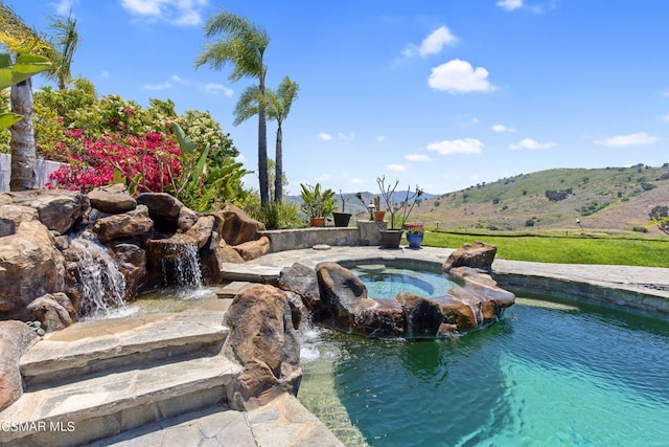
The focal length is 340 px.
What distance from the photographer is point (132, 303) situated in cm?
469

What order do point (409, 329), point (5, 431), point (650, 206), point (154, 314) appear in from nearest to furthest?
1. point (5, 431)
2. point (154, 314)
3. point (409, 329)
4. point (650, 206)

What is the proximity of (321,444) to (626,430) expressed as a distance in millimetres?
2856

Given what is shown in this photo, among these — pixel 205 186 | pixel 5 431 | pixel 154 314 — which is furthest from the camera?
pixel 205 186

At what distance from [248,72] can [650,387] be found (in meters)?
14.9

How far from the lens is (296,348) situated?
3307 millimetres

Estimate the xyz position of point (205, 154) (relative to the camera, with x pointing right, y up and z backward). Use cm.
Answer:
(-328, 175, -860)

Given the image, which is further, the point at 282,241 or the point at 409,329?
the point at 282,241

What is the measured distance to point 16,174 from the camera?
4.98 meters

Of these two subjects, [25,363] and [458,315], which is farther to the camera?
[458,315]

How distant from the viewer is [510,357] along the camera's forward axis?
4320mm

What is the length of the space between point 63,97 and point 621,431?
1746cm

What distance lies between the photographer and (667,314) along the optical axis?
5.91m

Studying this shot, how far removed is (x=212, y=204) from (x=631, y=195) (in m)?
62.8

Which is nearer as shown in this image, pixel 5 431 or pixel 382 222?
pixel 5 431

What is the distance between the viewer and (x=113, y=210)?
5016 mm

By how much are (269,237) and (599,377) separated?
749 centimetres

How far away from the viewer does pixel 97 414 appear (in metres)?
2.15

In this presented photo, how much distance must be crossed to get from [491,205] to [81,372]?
238 feet

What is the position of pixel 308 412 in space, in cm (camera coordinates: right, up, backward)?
(-19, -143, -256)

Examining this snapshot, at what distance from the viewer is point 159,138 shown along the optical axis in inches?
403

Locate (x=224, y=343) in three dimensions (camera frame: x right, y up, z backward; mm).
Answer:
(-998, -1088, -3062)

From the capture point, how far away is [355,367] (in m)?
3.91
